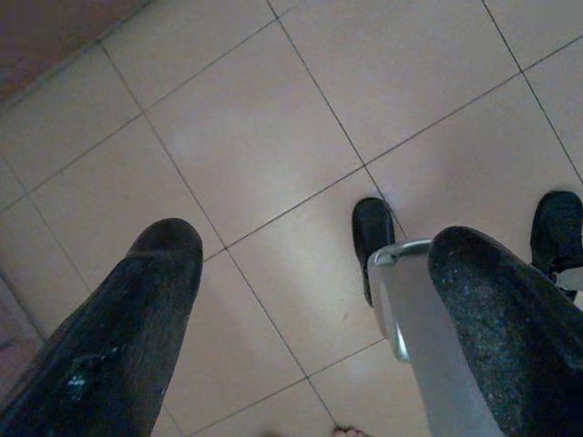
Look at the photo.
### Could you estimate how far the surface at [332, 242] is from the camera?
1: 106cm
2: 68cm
2

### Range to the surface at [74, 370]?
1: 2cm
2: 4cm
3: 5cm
3

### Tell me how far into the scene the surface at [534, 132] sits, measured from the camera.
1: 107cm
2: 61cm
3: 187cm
2

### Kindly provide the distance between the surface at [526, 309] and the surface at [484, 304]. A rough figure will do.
1cm

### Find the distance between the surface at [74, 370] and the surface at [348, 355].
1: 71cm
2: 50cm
1

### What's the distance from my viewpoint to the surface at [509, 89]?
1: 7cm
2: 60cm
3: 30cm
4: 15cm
2

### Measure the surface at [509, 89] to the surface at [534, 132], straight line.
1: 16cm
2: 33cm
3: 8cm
3

